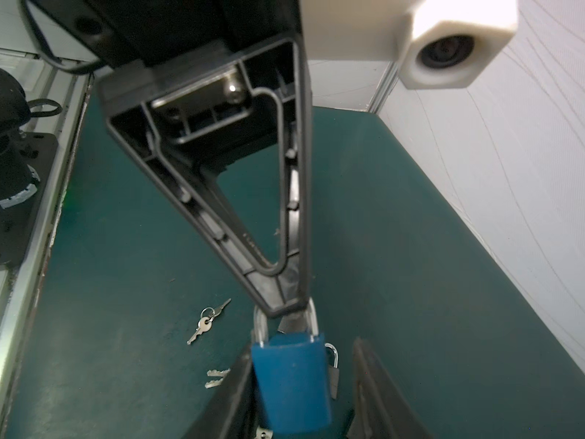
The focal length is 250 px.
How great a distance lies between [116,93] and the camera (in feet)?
0.250

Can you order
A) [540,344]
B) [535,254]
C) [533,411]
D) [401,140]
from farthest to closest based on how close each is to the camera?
[401,140] → [535,254] → [540,344] → [533,411]

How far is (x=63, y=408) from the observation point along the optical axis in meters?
0.222

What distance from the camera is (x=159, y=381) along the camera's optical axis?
0.248 metres

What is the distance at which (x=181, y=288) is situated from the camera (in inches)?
11.89

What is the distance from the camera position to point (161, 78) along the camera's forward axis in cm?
7.5

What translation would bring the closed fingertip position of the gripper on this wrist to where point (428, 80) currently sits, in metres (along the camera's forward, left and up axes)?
(0.002, -0.052, 0.102)

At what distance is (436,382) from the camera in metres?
0.316

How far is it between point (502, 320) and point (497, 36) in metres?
0.498

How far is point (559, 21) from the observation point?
0.385 m

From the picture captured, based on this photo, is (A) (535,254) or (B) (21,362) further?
(A) (535,254)

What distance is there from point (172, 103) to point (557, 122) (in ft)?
2.009

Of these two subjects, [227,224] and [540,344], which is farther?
[540,344]

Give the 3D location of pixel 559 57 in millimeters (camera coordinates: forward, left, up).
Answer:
(390, -462, 264)

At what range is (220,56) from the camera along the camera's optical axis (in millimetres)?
73

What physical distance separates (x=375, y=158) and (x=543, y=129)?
1.027ft

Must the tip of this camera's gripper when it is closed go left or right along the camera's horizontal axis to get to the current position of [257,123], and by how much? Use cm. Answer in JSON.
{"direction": "left", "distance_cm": 1.7}

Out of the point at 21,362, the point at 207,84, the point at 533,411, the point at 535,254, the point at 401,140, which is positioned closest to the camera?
the point at 207,84

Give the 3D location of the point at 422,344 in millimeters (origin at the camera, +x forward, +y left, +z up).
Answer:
(342, -183, -165)

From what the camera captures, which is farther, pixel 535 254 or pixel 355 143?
pixel 355 143

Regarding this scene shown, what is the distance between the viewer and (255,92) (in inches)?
2.97

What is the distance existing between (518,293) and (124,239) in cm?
67.2

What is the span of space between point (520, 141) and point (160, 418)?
680mm

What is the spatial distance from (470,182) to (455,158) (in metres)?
0.067

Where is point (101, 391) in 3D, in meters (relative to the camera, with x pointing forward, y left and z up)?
(0.234, 0.169, -0.142)

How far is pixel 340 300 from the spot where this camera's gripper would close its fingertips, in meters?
0.268

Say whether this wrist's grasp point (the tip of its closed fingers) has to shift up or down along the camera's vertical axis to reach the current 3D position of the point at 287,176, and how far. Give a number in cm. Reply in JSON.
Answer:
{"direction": "up", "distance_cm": 6.1}
